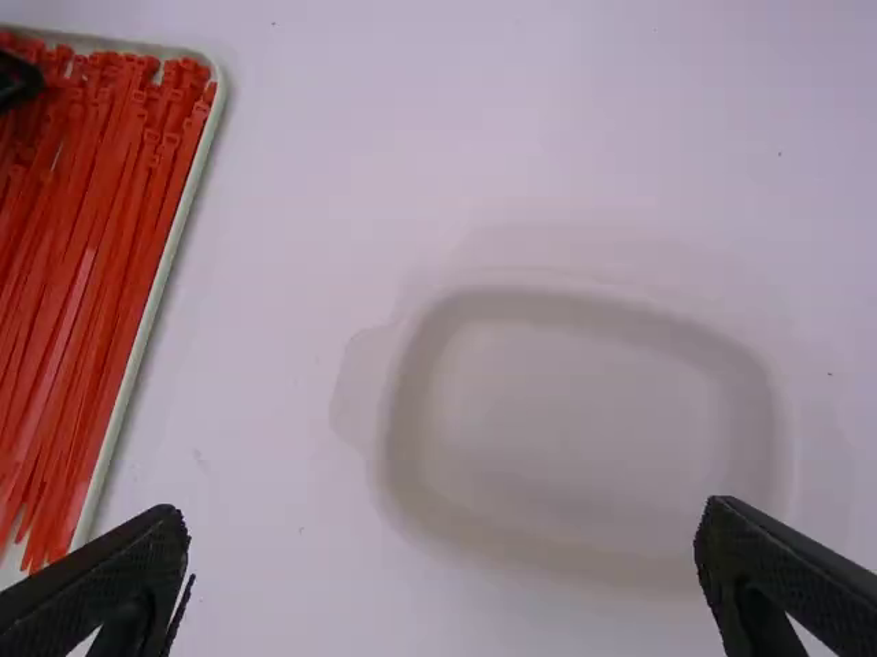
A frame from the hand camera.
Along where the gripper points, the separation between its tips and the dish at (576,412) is 17.2 centimeters.
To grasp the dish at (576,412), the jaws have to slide right.
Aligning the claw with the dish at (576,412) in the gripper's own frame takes 7.2 centimeters to the right and 9.1 centimeters down.
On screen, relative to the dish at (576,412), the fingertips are lower.
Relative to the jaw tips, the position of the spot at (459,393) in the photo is higher.
